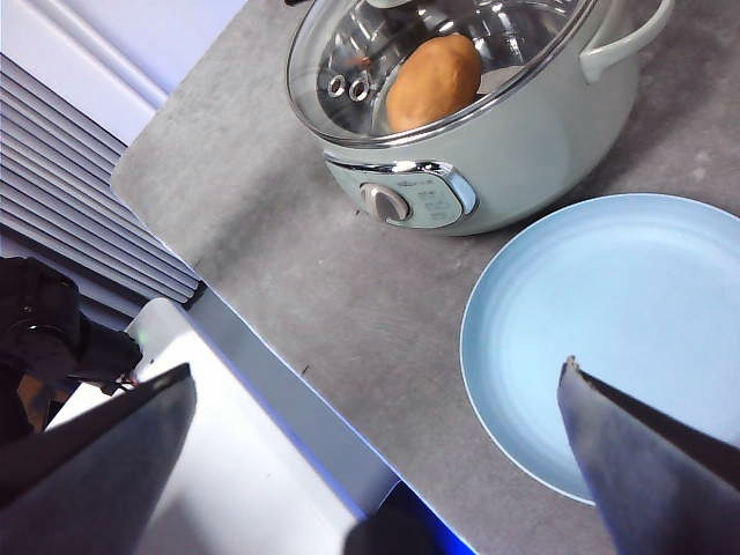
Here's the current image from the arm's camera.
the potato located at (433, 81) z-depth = 0.383 m
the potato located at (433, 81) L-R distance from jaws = 0.040 m to the right
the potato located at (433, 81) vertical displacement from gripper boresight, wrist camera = 0.067 m up
